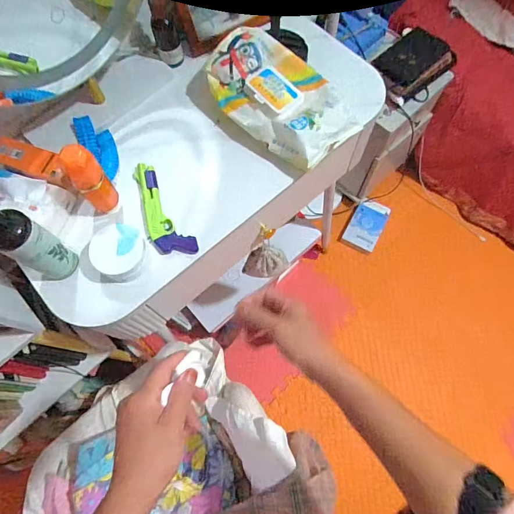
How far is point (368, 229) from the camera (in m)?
1.366
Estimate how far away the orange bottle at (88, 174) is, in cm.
54.1
